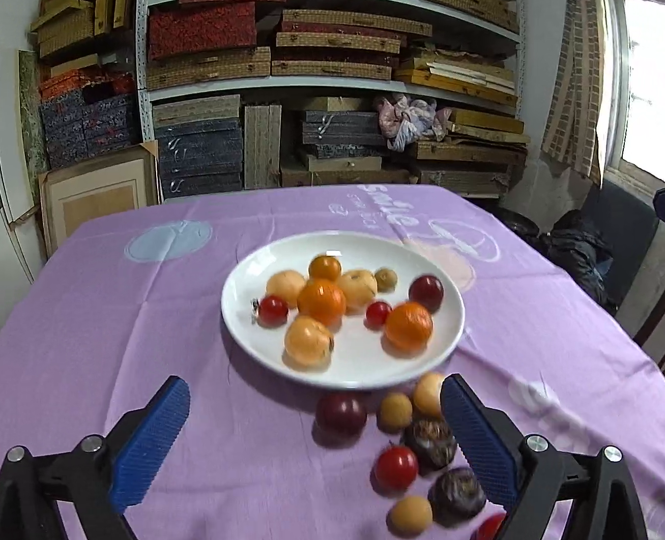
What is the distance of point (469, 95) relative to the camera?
1.325 meters

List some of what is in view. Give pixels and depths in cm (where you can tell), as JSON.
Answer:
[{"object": "purple tablecloth", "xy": [110, 340], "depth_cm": 28.7}, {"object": "cherry tomato", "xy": [395, 467], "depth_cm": 17.8}, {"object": "small brown fruit", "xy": [386, 278], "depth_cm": 36.6}, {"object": "white plate", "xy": [242, 321]}, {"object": "dark plum", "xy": [426, 293], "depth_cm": 33.0}]

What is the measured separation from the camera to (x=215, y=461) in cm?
19.5

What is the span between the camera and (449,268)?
451 mm

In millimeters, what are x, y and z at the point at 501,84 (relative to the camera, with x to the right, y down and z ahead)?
(904, -998, 1270)

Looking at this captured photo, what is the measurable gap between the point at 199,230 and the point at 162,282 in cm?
16.8

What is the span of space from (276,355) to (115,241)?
0.444 m

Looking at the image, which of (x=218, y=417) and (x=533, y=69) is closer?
(x=218, y=417)

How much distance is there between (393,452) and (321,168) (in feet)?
4.407

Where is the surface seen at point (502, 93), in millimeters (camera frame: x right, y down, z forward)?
(916, -954, 1296)

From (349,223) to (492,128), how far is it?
1324 millimetres

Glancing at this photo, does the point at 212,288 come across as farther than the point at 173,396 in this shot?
Yes

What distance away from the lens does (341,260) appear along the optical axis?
0.427m

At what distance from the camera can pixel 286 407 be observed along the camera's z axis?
246 mm

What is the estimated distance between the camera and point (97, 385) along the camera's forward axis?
23.3 cm

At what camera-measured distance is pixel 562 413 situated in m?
0.217

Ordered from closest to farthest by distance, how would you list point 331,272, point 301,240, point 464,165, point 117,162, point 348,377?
point 348,377
point 331,272
point 301,240
point 117,162
point 464,165

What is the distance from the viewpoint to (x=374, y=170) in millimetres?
1448
